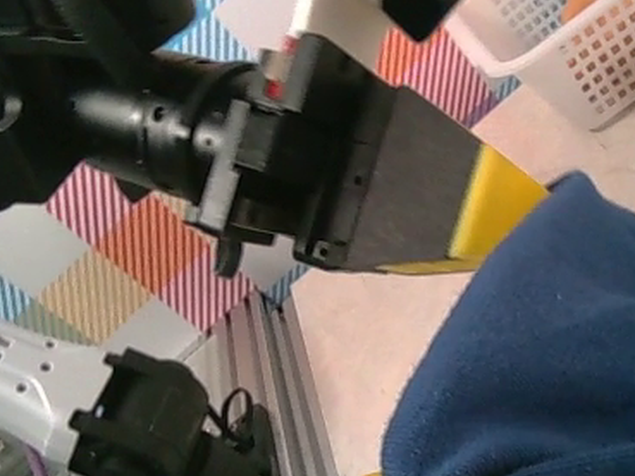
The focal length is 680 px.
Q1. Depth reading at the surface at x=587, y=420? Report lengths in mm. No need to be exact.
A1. 96

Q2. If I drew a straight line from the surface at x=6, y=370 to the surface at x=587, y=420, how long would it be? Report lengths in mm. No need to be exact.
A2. 403

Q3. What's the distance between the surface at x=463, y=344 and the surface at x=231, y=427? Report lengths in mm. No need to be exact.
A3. 533

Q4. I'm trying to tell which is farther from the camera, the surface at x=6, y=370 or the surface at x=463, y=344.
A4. surface at x=6, y=370

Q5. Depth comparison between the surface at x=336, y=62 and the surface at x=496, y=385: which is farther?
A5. surface at x=336, y=62

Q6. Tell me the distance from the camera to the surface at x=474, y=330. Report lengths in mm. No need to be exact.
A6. 91

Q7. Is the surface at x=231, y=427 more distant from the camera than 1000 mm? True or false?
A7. false

